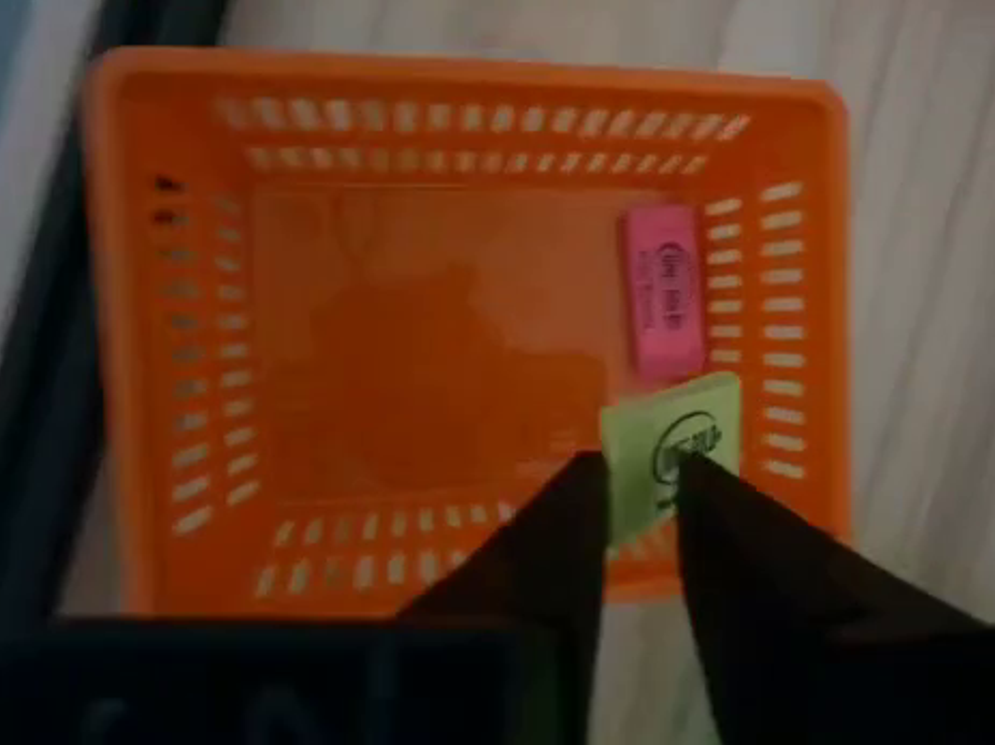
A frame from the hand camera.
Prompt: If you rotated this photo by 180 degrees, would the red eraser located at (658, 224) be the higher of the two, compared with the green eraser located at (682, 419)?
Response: no

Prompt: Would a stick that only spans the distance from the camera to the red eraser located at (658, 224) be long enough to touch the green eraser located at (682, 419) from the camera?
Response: yes

